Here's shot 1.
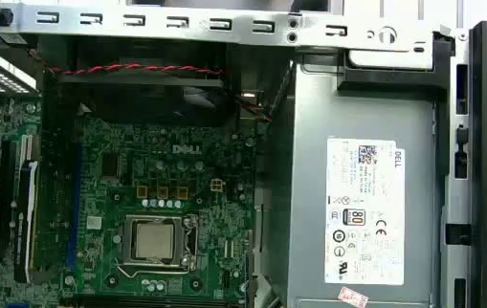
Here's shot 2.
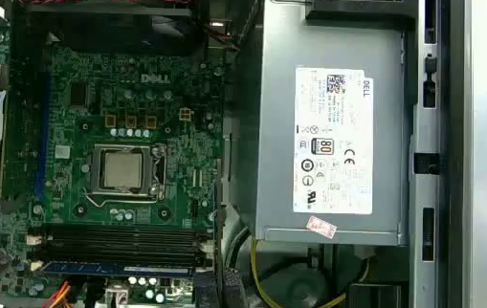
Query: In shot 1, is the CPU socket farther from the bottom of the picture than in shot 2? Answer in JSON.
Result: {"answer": "no"}
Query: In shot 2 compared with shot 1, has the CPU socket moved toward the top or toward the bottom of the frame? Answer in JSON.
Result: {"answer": "toward the top"}
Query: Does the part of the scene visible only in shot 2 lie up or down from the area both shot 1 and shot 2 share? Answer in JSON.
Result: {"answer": "down"}
